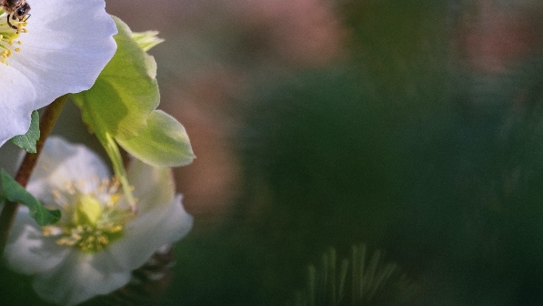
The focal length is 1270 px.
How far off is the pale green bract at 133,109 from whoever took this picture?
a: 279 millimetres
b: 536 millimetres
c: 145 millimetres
a
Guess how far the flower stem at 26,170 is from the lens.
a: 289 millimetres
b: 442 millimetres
a
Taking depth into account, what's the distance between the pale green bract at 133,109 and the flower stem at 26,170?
30 millimetres
